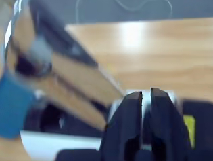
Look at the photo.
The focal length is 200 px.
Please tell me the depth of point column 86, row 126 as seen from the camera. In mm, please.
235 mm.
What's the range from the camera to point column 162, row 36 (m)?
0.535 m.
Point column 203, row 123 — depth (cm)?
22.9 cm.
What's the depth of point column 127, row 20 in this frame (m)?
1.718 m.
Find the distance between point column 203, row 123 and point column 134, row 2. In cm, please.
171.5 cm.
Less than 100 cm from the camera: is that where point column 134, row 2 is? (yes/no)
No.
